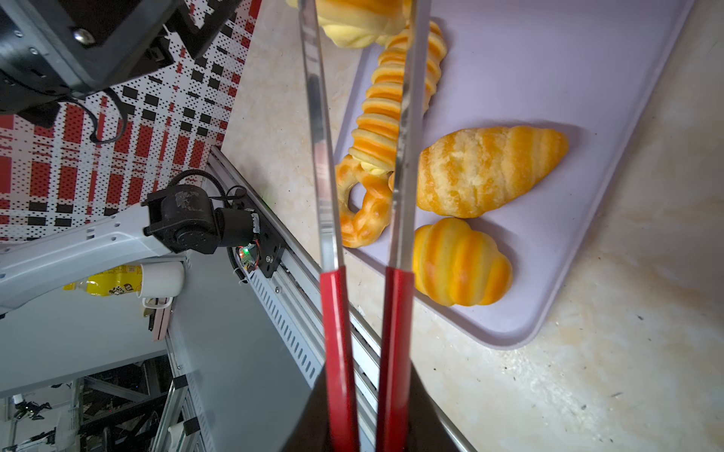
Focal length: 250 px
- From the camera's point of view, is the spot at pixel (504, 420) more than 14 cm away?
- yes
- how far away is the spot at pixel (149, 311) from the spot at pixel (605, 296)
In centimetres, please.
- Roughly 99.1 cm in a straight line.
- how far away is the spot at pixel (504, 420) from the spot at pixel (209, 229)
In centimetres, please.
- 40.7 cm or so.
- The spot at pixel (139, 195) further away than the spot at pixel (605, 296)?
- yes
- From where this photo was taken, how far away is the spot at pixel (245, 168), in centimetres?
- Close to 52.1 cm.
